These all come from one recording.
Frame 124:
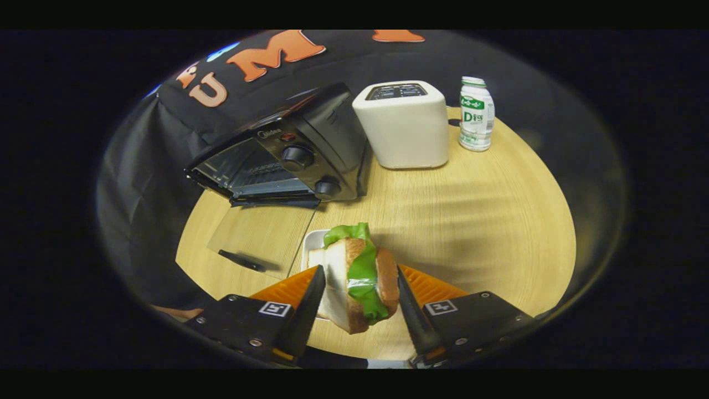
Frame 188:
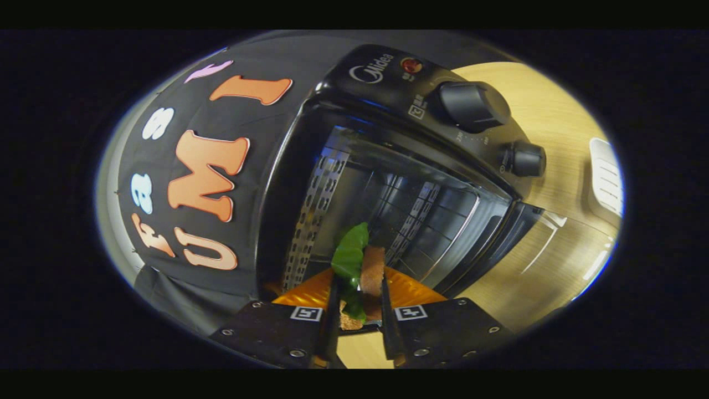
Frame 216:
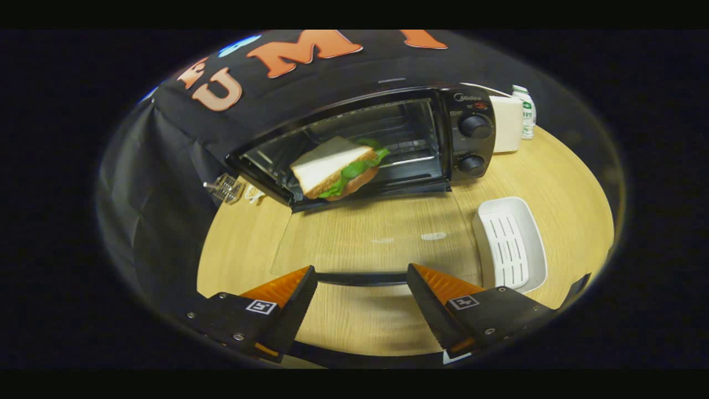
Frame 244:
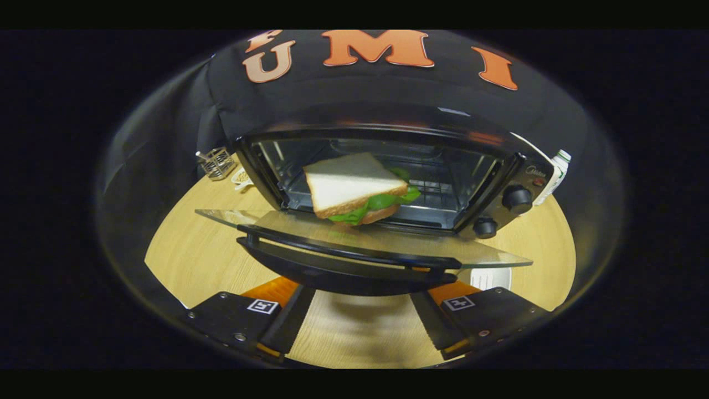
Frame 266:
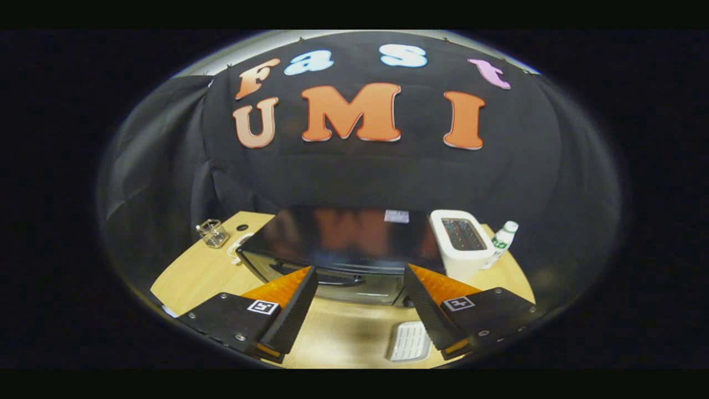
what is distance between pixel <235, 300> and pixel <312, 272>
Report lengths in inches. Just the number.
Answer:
2.9
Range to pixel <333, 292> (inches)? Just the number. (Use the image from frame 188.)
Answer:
3.7
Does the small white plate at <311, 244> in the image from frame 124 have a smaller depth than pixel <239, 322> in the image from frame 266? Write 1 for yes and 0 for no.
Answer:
0
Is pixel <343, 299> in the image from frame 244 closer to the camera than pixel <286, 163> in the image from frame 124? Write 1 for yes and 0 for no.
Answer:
0
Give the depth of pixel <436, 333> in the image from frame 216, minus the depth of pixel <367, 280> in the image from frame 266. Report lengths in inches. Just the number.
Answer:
-8.3
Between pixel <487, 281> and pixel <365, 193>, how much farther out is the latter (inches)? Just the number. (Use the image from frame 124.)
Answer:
4.6
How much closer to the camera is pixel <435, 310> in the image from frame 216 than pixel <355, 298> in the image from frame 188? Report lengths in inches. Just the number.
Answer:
1.2
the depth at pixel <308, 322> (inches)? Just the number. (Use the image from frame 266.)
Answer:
12.8
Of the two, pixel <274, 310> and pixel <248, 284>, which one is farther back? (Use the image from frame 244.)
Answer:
pixel <248, 284>
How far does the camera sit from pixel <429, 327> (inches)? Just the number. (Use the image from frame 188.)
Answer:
2.0
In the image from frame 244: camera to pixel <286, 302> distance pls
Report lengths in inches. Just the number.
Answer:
3.4
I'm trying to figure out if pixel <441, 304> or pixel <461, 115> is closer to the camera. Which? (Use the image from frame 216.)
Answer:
pixel <441, 304>
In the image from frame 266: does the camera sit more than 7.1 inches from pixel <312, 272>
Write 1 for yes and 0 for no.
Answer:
0
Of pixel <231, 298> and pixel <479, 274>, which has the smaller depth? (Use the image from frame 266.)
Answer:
pixel <231, 298>
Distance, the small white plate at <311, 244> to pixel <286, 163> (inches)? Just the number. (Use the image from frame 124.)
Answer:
4.7
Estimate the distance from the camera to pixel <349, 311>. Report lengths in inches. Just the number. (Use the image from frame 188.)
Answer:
4.2
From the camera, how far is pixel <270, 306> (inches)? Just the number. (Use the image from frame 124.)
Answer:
2.7
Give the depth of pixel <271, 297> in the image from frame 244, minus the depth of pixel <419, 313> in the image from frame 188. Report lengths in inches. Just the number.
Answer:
1.0
